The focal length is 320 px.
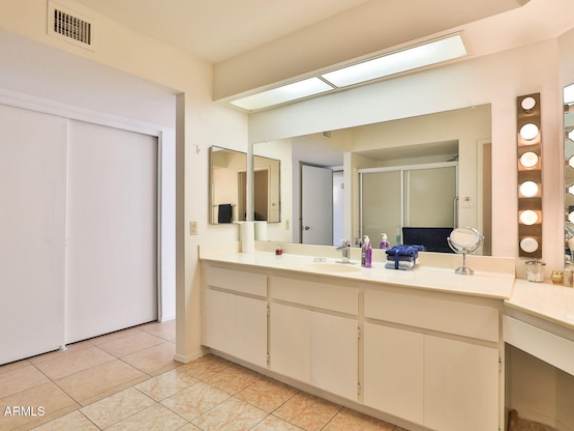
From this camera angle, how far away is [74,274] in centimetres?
320

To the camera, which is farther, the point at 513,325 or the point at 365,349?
the point at 365,349

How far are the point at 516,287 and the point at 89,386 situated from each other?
2867 millimetres

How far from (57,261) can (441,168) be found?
133 inches

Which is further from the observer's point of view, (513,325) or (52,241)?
(52,241)

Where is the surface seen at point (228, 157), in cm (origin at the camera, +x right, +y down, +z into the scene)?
(-55, -54, 301)

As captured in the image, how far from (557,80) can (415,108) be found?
2.58ft

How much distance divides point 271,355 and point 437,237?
1432 millimetres

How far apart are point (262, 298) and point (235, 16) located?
194cm

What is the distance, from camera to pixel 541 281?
1738mm

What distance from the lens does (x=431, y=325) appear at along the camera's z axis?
63.5 inches

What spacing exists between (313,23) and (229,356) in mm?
2615

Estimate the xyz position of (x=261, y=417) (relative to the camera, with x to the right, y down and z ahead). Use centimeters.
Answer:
(-15, 121, 193)

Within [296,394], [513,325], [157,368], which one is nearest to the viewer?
[513,325]

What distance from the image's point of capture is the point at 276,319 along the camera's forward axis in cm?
224

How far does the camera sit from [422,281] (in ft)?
5.63

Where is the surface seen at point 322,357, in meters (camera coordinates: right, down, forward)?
(0.23, 0.90, 2.01)

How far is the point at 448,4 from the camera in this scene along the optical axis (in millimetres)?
1679

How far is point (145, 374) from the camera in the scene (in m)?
2.52

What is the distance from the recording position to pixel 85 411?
2.05m

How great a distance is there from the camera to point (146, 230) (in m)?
3.75

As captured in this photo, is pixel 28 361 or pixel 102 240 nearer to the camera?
pixel 28 361

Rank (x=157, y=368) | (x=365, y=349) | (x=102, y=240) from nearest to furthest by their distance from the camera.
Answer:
(x=365, y=349) < (x=157, y=368) < (x=102, y=240)
